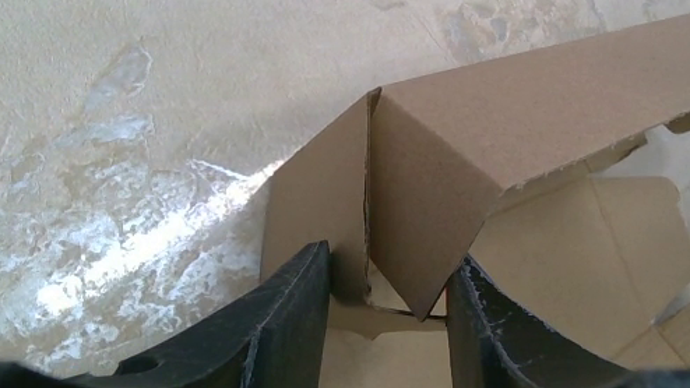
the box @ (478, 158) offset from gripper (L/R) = Right 0.022 m
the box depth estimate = 0.124 m
